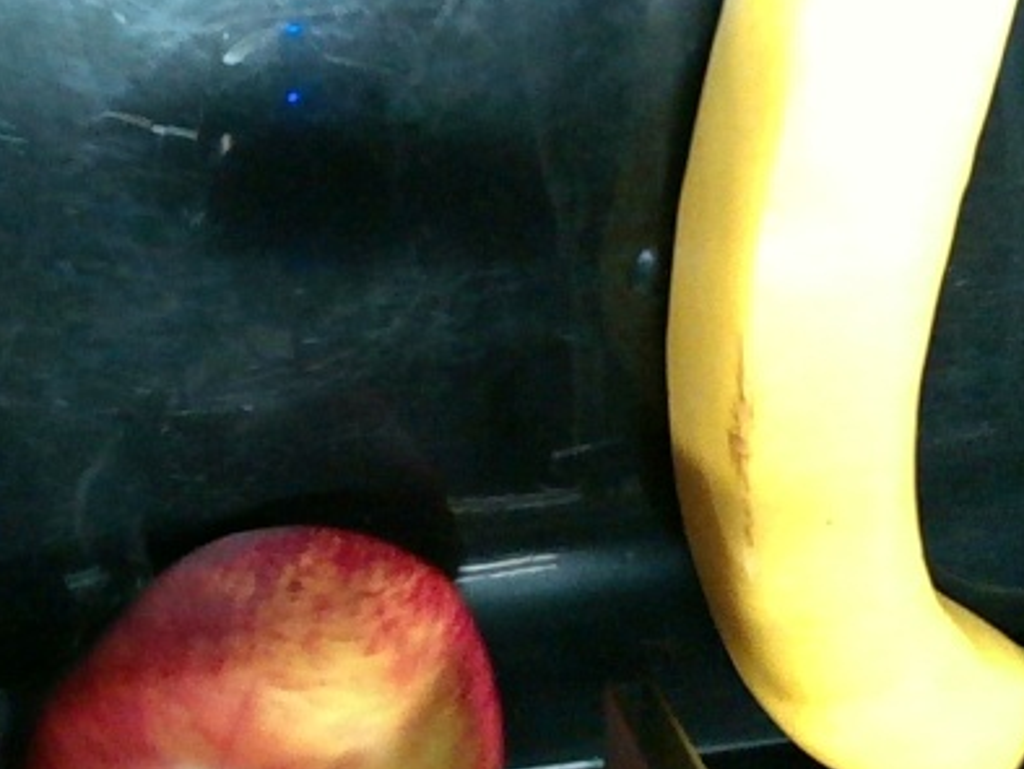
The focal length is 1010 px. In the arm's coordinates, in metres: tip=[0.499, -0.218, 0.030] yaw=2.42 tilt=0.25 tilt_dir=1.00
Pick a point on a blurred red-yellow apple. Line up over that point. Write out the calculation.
Blurred red-yellow apple: pixel (268, 731)
Spot straight below the gripper: (313, 708)
Offset right in the picture ≈ -0.005 m
Offset up in the picture ≈ 0.015 m (measured in the arm's xy plane; from this camera angle, the point appears below the landing spot)
Picture right, in the arm's axes = (cos(yaw), sin(yaw)) = (cos(2.42), sin(2.42)) = (-0.751, 0.661)
Picture up, in the arm's axes = (-sin(yaw), cos(yaw)) = (-0.661, -0.751)
Move = offset right × picture right + offset up × picture up = -0.005 × (-0.751, 0.661) + 0.015 × (-0.661, -0.751) = (-0.006, -0.015) m
New position = tip + move = (0.499, -0.218) + (-0.006, -0.015) = (0.493, -0.233) m
Distance to move = √((-0.006)² + (-0.015)²) = 0.016 m
Lined up already (within 0.02 m)? 0.016 < 0.02, so yes
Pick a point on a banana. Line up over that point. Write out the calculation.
Banana: pixel (840, 294)
Spot straight below the gripper: (313, 708)
Offset right in the picture ≈ 0.082 m
Offset up in the picture ≈ 0.066 m
Picture right, in the arm's axes = (cos(yaw), sin(yaw)) = (cos(2.42), sin(2.42)) = (-0.751, 0.661)
Picture up, in the arm's axes = (-sin(yaw), cos(yaw)) = (-0.661, -0.751)
Move = offset right × picture right + offset up × picture up = 0.082 × (-0.751, 0.661) + 0.066 × (-0.661, -0.751) = (-0.105, 0.005) m
New position = tip + move = (0.499, -0.218) + (-0.105, 0.005) = (0.394, -0.213) m
Distance to move = √((-0.105)² + 0.005²) = 0.105 m
Lined up already (within 0.02 m)? 0.105 ≥ 0.02, so no
